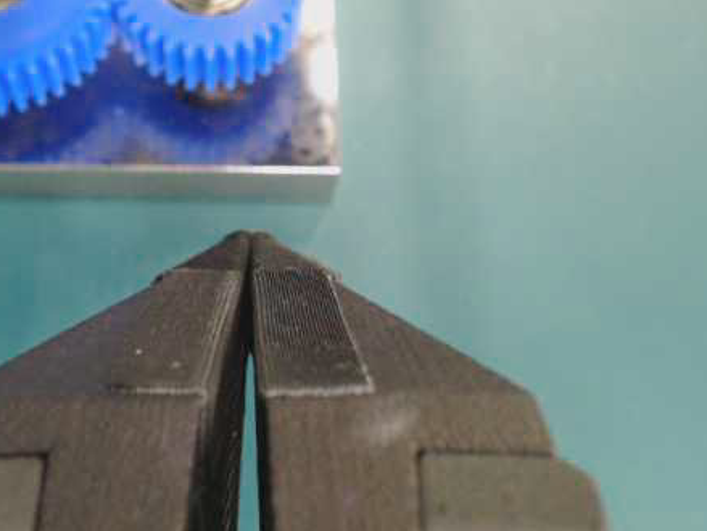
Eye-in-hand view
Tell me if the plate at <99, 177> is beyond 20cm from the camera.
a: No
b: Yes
b: Yes
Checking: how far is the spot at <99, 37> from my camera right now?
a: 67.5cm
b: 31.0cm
b: 31.0cm
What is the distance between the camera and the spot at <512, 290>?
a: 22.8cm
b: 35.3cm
b: 35.3cm
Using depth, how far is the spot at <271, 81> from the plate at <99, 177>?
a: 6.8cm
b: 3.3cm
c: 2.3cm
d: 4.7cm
a: 6.8cm
